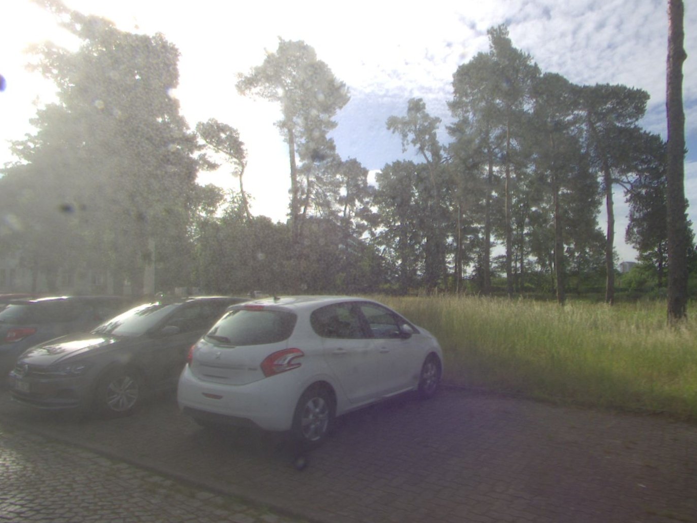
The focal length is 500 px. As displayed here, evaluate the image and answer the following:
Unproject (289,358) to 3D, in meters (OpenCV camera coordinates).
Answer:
(-0.56, 0.89, 4.77)

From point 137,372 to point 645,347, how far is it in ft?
25.2

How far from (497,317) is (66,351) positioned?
9556 mm

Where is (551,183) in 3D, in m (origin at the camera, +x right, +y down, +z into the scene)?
(19.38, -7.12, 47.29)

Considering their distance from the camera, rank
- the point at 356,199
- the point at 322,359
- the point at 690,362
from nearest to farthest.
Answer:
the point at 322,359 → the point at 690,362 → the point at 356,199

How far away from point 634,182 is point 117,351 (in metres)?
47.3

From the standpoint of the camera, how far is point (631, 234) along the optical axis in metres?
42.7

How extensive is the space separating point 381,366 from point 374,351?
8.5 inches

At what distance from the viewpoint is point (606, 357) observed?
863 centimetres

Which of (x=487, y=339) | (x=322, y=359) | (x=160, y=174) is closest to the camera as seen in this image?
(x=322, y=359)

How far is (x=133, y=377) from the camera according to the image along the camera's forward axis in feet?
21.5

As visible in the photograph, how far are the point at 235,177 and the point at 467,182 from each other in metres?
25.3

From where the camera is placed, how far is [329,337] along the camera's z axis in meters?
5.31

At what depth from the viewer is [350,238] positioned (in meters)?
57.4

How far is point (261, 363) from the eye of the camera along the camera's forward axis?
4869 mm

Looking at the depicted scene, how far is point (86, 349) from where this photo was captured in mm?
6331

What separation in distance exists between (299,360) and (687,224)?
13.4 metres

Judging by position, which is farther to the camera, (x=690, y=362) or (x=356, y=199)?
(x=356, y=199)

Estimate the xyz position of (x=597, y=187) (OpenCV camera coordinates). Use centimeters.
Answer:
(2074, -595, 4103)

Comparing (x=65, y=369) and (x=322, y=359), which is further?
(x=65, y=369)

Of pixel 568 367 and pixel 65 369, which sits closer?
pixel 65 369

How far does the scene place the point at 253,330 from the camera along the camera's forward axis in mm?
5279

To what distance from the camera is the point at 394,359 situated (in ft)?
20.4
